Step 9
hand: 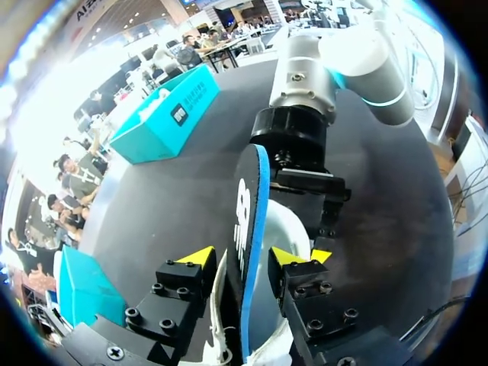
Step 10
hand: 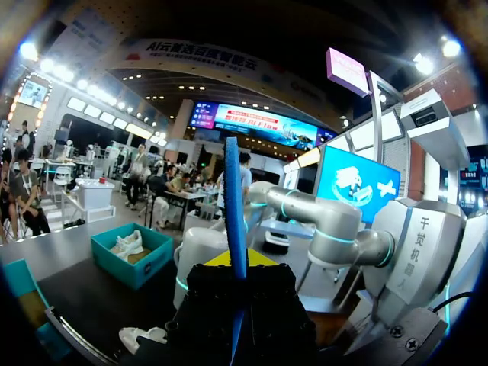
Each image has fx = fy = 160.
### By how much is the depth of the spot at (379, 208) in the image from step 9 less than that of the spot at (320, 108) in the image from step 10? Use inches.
165.9 inches

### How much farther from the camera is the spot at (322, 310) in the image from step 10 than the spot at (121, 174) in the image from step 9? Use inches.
29.8 inches

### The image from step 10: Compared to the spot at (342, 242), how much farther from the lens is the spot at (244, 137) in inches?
~231.2 inches

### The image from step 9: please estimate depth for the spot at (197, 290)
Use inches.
~2.8 inches

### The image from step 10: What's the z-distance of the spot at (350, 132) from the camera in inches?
~125.3 inches

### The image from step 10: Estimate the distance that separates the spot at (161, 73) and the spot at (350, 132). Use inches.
~247.6 inches

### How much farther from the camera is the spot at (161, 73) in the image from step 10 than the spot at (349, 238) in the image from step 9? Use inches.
157.6 inches

